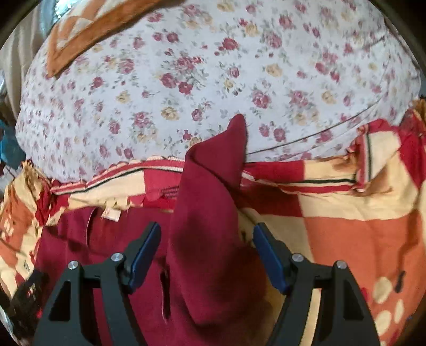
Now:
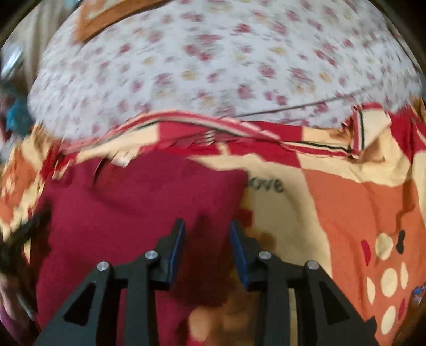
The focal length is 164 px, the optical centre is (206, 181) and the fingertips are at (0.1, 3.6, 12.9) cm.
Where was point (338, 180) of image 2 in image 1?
[342, 224]
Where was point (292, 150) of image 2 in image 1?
[292, 194]
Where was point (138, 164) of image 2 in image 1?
[128, 219]
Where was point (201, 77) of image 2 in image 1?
[184, 114]
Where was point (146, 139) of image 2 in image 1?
[133, 188]
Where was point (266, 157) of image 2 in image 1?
[263, 210]
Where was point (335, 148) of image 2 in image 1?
[339, 181]
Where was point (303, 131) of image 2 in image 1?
[304, 167]
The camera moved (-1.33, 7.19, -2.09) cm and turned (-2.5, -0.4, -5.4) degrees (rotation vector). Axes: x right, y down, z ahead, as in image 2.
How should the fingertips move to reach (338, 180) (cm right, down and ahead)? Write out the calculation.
Match in image 1: (342, 224)
Lens distortion: too large to triangulate
Depth ≈ 18.2 cm
Right of the camera ≈ 19.6 cm
Down from the camera ≈ -0.1 cm
From the fingertips = (right, down, depth) - fingertips = (19.6, -0.1, 18.2) - (0.1, 3.6, 12.9) = (19.5, -3.7, 5.3) cm
Would closing now pinch that exact spot? no
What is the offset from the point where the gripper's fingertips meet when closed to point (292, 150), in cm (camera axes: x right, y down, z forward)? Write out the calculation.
Match in image 1: (292, 194)
Lens distortion: too large to triangulate
Depth ≈ 23.9 cm
Right of the camera ≈ 14.2 cm
Down from the camera ≈ -5.1 cm
From the fingertips = (right, down, depth) - fingertips = (14.2, -5.1, 23.9) - (0.1, 3.6, 12.9) = (14.1, -8.7, 11.0) cm
Would closing now pinch that exact spot? no
